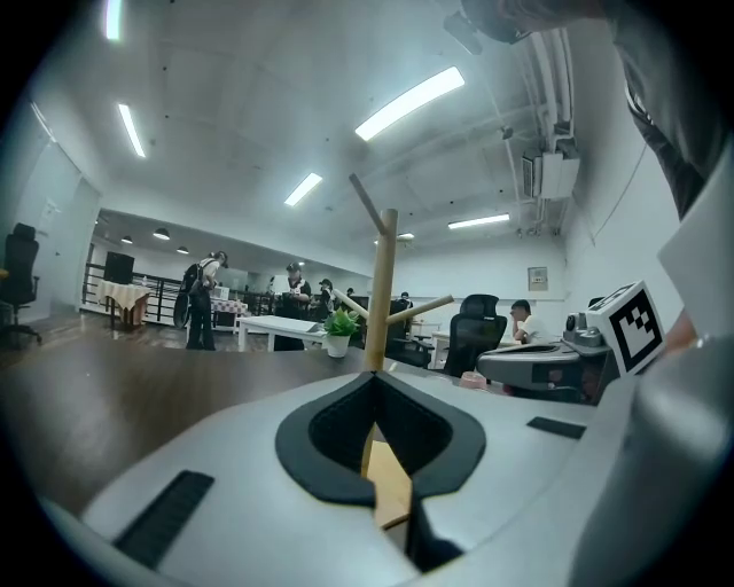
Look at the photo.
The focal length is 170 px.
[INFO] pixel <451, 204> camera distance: 3.46 m
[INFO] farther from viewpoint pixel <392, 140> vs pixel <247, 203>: pixel <247, 203>
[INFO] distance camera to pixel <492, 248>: 3.95 m
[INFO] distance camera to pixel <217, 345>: 2.27 m
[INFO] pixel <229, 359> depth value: 0.47 m
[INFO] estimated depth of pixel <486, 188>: 2.71 m
